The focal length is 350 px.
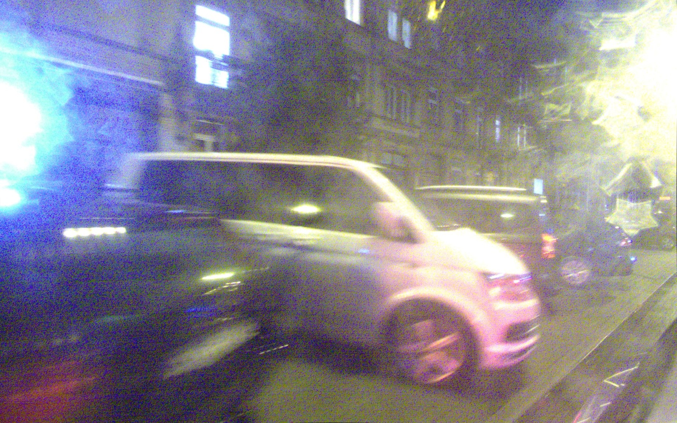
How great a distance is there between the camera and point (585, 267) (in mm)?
6554

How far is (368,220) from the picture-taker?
307cm

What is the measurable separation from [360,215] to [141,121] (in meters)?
9.56

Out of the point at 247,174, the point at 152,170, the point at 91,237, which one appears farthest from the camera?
the point at 152,170

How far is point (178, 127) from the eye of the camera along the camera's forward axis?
10.6 m

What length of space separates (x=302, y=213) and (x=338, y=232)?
0.41m

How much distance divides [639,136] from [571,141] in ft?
24.7

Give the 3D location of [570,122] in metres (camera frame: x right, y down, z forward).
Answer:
(22.85, -7.94, 33.79)

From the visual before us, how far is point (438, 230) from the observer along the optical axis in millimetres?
2921

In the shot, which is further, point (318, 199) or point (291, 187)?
point (318, 199)

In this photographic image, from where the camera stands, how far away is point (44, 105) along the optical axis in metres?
8.55

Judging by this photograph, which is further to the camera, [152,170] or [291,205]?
[152,170]

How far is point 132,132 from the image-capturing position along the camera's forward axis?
10.1 m

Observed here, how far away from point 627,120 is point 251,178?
1279 inches

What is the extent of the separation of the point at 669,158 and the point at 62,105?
1630 inches

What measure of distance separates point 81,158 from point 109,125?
118 cm

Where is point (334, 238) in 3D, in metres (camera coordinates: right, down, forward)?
(0.01, 0.27, 3.16)

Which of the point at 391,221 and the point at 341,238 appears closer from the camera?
the point at 391,221

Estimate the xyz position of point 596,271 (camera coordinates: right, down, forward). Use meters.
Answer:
(4.96, 1.16, 6.62)

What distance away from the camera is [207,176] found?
3.70 metres

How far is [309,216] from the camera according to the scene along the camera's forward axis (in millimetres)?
3270

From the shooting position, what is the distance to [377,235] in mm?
3063

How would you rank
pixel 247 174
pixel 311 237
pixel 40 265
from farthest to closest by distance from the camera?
pixel 247 174 → pixel 311 237 → pixel 40 265
